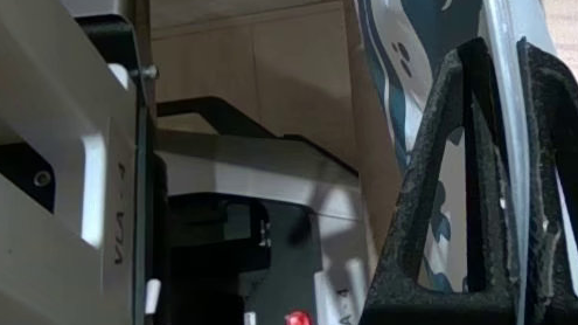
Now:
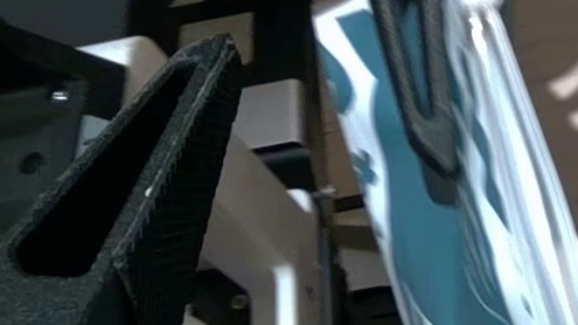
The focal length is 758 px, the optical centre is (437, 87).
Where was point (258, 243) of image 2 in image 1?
[68, 107]
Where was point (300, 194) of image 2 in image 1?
[120, 70]
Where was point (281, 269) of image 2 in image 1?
[93, 140]
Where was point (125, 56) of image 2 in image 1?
out of view
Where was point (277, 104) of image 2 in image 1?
out of view
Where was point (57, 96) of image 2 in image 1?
out of view
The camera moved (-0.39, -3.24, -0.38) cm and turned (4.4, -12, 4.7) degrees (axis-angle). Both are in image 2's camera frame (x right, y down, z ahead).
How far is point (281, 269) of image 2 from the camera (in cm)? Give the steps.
In image 1: (93, 140)
Lens distortion: small
With the camera's turn undone = (93, 140) rotated by (-4.4, 12, -4.7) degrees = (275, 214)
Shift in y = 214 - 269 = -55 px
Pixels from centre = 214 - 87 = 127 px
Depth = (focal length × move down - pixels from centre × move ahead) / shift = (758 × (-3.24) - 127 × (-0.38)) / (-55) = (-2455.92 - (-48.26)) / (-55) = -2407.66 / (-55) = 43.8 cm
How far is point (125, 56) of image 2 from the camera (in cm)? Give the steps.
In image 1: out of view, so can't triangulate
Estimated depth ≈ 28.3 cm
